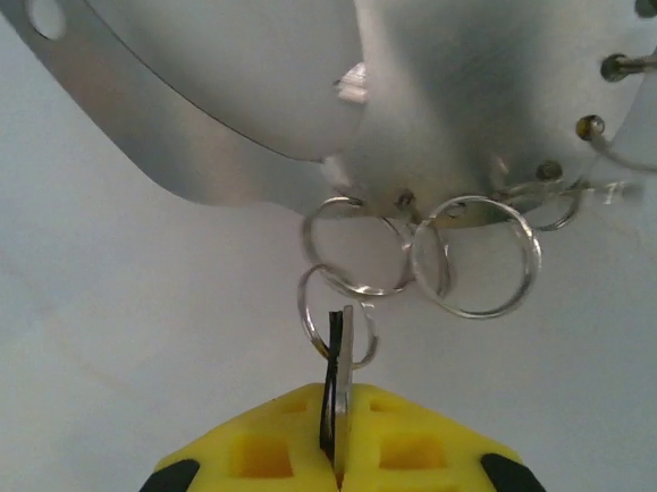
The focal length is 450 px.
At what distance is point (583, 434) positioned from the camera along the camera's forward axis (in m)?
0.113

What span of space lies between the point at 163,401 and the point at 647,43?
171 mm

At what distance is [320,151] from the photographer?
10.2 centimetres

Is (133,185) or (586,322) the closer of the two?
(586,322)

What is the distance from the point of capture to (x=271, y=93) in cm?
9.9

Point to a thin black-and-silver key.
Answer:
[334, 370]

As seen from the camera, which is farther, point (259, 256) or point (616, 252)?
point (259, 256)

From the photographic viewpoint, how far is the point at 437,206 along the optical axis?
0.093 m

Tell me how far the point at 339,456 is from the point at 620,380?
7.8 centimetres

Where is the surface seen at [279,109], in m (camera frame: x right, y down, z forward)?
(-0.011, -0.031, 0.101)

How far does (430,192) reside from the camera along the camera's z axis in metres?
0.093

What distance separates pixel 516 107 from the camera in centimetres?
8.0

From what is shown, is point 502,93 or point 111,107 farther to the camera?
point 111,107

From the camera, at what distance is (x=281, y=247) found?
117 millimetres

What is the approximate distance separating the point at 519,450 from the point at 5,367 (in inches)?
7.93

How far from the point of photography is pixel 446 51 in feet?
0.261

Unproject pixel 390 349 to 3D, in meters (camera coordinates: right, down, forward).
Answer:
(0.017, 0.028, 0.120)

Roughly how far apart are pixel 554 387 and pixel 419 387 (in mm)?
34
